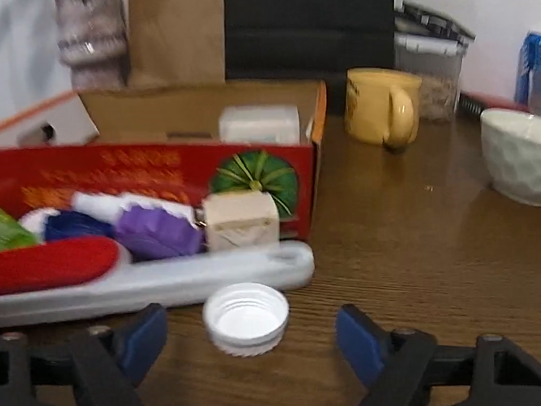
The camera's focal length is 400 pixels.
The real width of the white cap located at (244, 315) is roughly 4.1 centimetres.
